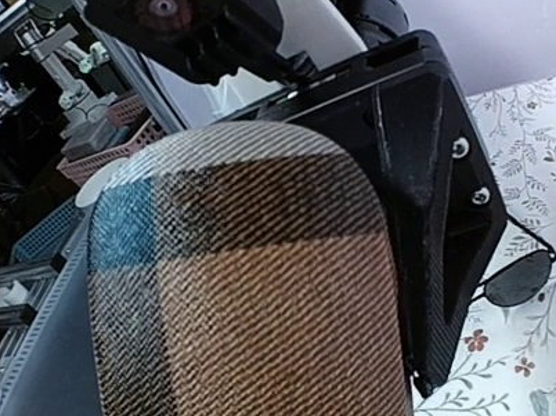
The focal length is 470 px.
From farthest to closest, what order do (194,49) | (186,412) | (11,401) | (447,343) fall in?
1. (11,401)
2. (194,49)
3. (447,343)
4. (186,412)

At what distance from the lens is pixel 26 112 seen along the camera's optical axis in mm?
3060

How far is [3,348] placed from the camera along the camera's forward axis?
656 mm

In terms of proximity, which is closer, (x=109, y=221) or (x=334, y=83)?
(x=109, y=221)

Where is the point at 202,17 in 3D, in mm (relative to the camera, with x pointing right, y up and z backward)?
(-20, 51, -118)

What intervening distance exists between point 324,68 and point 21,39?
839 mm

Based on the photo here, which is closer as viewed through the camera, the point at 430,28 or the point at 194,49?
the point at 194,49

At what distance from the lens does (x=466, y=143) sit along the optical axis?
0.444ft

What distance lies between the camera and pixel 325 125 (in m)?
0.131

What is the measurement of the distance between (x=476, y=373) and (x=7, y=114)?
11.344 ft

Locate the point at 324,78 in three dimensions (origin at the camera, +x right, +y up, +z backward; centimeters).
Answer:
(1.5, 4.3, -15.1)

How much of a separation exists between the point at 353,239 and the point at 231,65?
0.076 meters

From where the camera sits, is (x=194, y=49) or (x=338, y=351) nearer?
(x=338, y=351)

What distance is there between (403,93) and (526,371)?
0.268 m

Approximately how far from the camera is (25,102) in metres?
3.030

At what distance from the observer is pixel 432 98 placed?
0.120 metres

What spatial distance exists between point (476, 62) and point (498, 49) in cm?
3.9

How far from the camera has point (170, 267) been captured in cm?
7.9

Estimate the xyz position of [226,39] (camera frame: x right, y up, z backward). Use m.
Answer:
(-0.014, 0.046, -0.124)

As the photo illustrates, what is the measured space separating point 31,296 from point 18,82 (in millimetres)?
2882

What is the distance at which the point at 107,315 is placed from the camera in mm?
83

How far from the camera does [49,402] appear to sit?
19.96 inches

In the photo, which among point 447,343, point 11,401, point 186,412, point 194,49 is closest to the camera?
point 186,412
